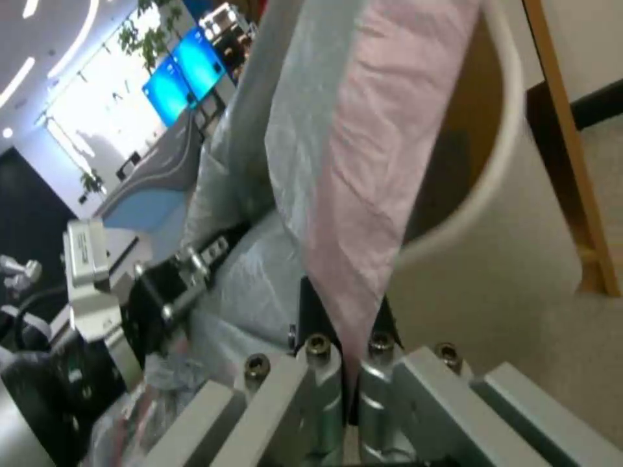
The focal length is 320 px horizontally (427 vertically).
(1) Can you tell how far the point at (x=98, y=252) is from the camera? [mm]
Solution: 339 millimeters
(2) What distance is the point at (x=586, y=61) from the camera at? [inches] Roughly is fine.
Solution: 25 inches
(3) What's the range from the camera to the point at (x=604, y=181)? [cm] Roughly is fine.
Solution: 60 centimeters
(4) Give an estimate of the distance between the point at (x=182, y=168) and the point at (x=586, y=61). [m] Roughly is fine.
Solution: 5.79 meters
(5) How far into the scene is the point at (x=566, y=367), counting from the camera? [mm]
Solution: 449 millimeters
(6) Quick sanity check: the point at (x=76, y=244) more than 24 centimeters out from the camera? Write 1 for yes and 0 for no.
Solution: 1
